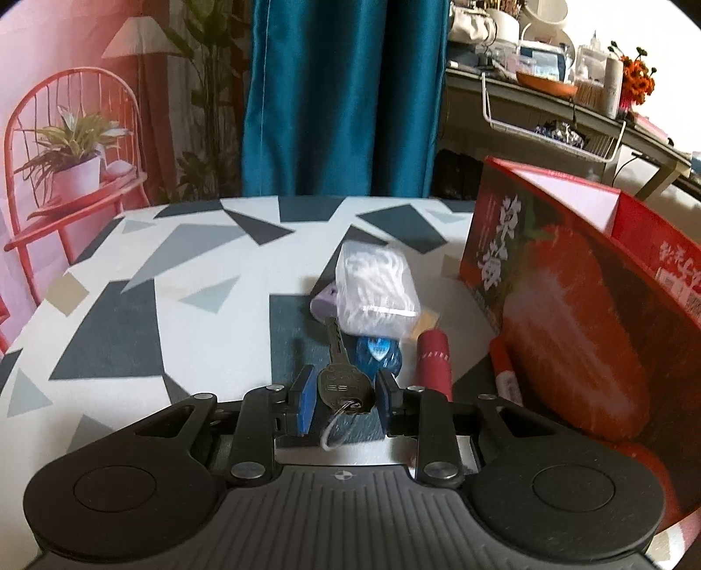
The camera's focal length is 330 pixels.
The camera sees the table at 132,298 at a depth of 10.2 in.
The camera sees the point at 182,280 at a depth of 11.4 in.
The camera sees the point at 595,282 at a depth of 5.6 in.
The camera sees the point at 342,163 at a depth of 18.9 in.
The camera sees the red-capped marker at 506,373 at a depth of 8.0 in.
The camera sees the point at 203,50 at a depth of 29.0 in.
